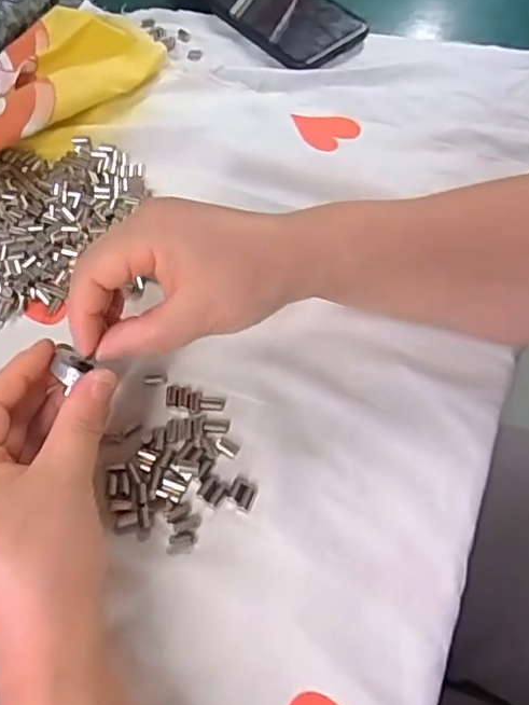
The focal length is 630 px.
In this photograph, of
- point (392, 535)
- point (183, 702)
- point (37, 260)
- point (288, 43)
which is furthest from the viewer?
point (288, 43)

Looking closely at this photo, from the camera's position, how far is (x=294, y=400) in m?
0.35

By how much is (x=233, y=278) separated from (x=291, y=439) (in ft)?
0.32

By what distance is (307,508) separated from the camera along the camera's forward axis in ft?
1.07

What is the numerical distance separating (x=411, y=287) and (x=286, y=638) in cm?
16.2

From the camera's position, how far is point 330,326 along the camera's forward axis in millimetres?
373

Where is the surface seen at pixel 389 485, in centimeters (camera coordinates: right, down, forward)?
(5.4, 5.8, 33.6)

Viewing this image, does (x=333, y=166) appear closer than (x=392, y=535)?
No

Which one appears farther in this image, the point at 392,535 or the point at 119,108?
the point at 119,108

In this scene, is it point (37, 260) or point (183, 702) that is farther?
point (37, 260)

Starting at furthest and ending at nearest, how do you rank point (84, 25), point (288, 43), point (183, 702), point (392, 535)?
point (288, 43) > point (84, 25) > point (392, 535) > point (183, 702)

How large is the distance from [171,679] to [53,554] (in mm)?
83

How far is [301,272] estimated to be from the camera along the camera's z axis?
0.29 m

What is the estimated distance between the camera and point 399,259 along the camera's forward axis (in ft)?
1.02

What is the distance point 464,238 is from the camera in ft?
1.04

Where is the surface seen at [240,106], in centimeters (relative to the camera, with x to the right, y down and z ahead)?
(-1.7, -18.1, 44.4)

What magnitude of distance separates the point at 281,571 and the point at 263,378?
9.2 cm

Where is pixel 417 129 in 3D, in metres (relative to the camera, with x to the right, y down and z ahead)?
(0.103, -0.158, 0.450)

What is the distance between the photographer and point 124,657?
28.5 cm

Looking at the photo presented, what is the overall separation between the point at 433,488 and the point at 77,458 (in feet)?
0.57

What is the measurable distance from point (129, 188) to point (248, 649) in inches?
10.34

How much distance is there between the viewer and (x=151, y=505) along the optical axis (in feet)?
1.03

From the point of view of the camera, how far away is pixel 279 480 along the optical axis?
1.082 feet
